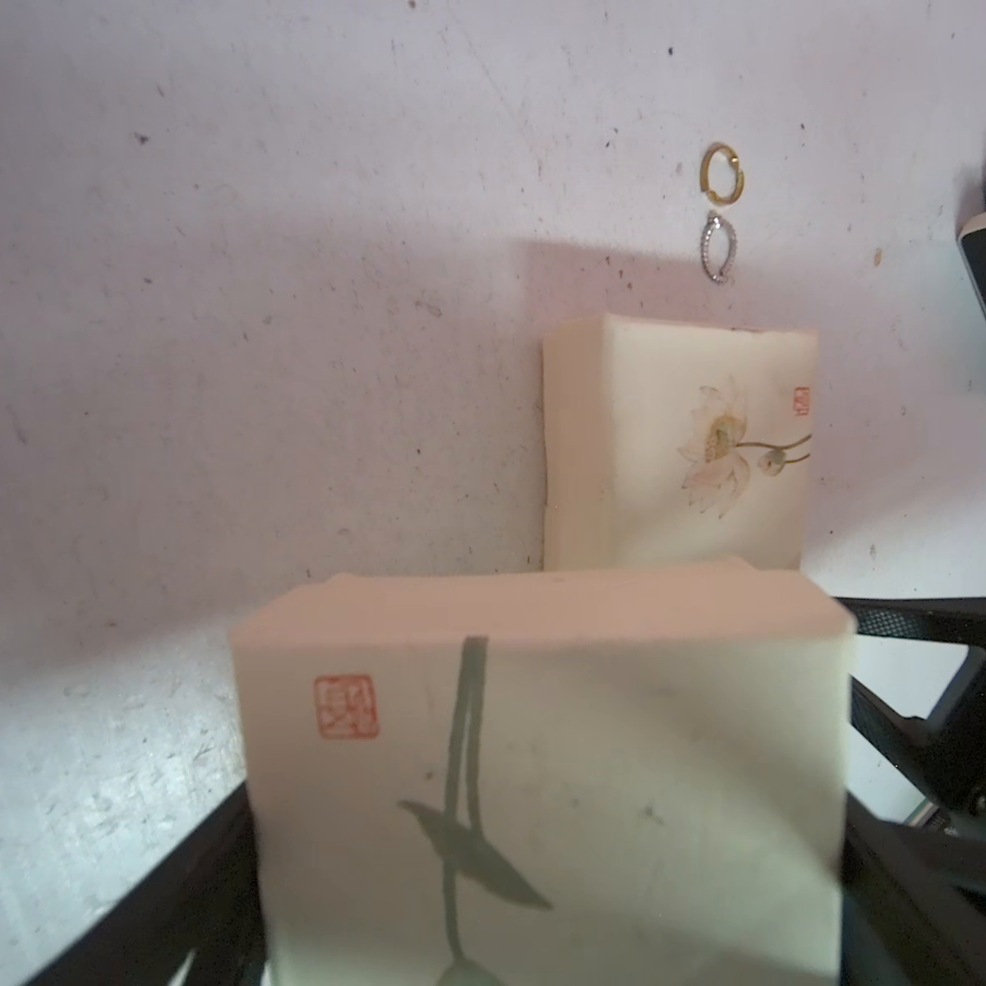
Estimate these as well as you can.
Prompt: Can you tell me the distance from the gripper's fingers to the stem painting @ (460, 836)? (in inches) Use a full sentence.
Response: The gap between the jaw tips and the stem painting @ (460, 836) is about 1.0 in.

